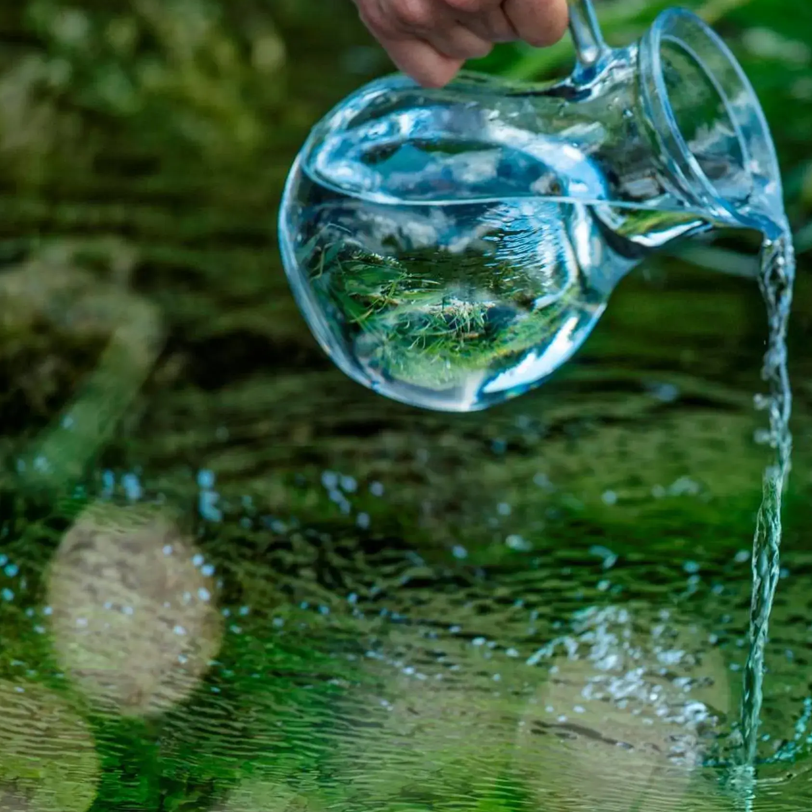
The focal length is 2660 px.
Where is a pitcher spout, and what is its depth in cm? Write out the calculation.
Position in the image: (710, 123)
Endpoints: (660, 16), (770, 235)
Size in the image = √((770 - 660)² + (235 - 16)²) = 245 px
Physical size ≈ 9.6 cm
Depth = focal length · physical size / size in the image = 2660 · 9.6 / 245 = 104.2 cm
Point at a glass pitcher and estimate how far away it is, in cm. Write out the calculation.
Position in the image: (514, 209)
Endpoints: (300, 303), (752, 98)
Size in the image = √((752 - 300)² + (303 - 98)²) = 496 px
Physical size ≈ 19.2 cm
Depth = focal length · physical size / size in the image = 2660 · 19.2 / 496 = 103.0 cm
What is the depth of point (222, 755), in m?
1.012
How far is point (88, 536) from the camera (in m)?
1.181
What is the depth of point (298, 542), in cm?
119.7
